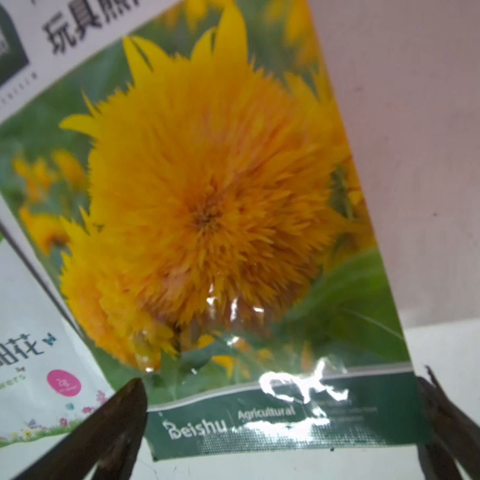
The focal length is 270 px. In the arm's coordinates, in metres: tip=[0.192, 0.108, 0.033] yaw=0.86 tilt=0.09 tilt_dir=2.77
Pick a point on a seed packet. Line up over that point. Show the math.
Seed packet: at (6, 384)
Going straight down, the gripper lands at: (284, 339)
Error right in the image ≈ -0.137 m
Error up in the image ≈ -0.028 m
Image right, in the arm's axes = (cos(yaw), sin(yaw)) = (cos(0.86), sin(0.86)) = (0.652, 0.758)
Image up, in the arm's axes = (-sin(yaw), cos(yaw)) = (-0.758, 0.652)
Move = error right · image right + error up · image up = -0.137 · (0.652, 0.758) + (-0.028) · (-0.758, 0.652) = (-0.068, -0.122) m
Goal = tip + move = (0.192, 0.108) + (-0.068, -0.122) = (0.124, -0.014) m
Distance to move = √((-0.068)² + (-0.122)²) = 0.140 m
Lined up before moving (within 0.02 m)? 0.140 ≥ 0.02, so no
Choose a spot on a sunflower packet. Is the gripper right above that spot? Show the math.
Sunflower packet: at (147, 125)
Going straight down, the gripper lands at: (284, 339)
Error right in the image ≈ -0.043 m
Error up in the image ≈ 0.083 m
Image right, in the arm's axes = (cos(yaw), sin(yaw)) = (cos(0.86), sin(0.86)) = (0.652, 0.758)
Image up, in the arm's axes = (-sin(yaw), cos(yaw)) = (-0.758, 0.652)
Move = error right · image right + error up · image up = -0.043 · (0.652, 0.758) + 0.083 · (-0.758, 0.652) = (-0.091, 0.022) m
Goal = tip + move = (0.192, 0.108) + (-0.091, 0.022) = (0.101, 0.130) m
Distance to move = √((-0.091)² + 0.022²) = 0.094 m
Lined up (within 0.02 m)? 0.094 ≥ 0.02, so no
